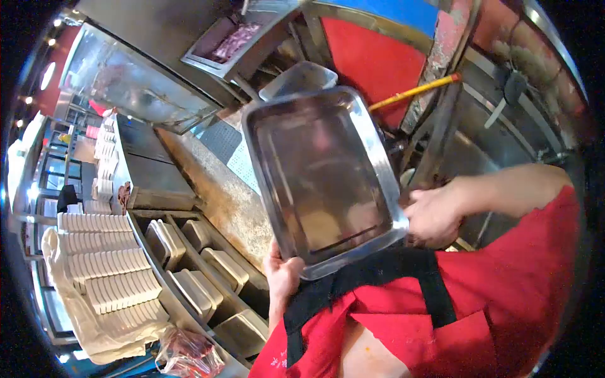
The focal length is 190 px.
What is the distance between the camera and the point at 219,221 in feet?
4.92

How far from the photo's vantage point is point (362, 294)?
0.20 meters

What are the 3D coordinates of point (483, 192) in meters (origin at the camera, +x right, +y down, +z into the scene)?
(0.260, 0.008, 0.187)

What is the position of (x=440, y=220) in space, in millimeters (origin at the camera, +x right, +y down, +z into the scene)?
(179, 44, 204)

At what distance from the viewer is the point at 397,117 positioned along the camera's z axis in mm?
971

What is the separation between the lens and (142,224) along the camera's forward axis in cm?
85.5

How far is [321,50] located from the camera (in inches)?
33.34

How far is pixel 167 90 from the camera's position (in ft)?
3.34

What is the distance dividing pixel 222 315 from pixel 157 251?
1.635 ft

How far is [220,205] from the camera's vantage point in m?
1.51

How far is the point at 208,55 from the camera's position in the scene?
0.93 metres

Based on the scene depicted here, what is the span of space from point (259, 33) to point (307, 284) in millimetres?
969

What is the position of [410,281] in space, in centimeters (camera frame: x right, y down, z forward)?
(11.8, 10.4, 17.1)

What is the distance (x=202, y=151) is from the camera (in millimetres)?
1681
